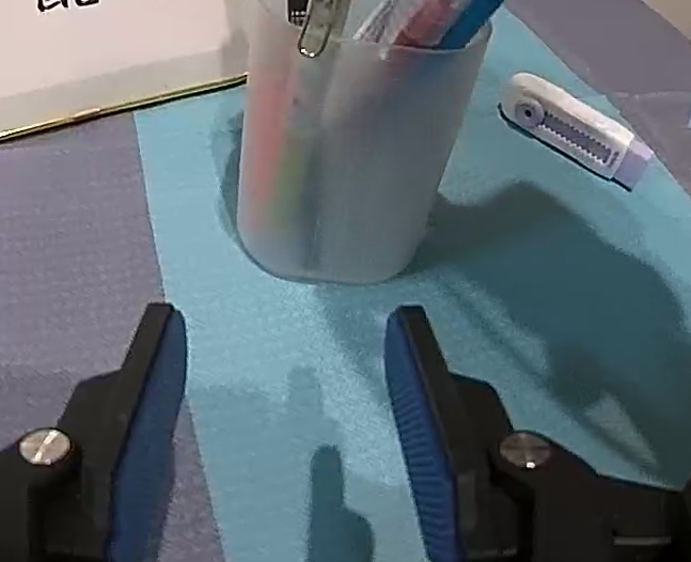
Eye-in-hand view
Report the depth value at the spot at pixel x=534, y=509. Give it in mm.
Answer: 75 mm
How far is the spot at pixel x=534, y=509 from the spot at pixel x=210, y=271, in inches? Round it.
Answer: 6 in
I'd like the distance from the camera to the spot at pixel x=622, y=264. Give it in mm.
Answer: 256 mm
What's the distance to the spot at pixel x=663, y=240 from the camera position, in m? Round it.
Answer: 0.27 m
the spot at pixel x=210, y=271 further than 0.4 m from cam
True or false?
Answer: false
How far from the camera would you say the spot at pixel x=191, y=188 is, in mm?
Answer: 243 mm
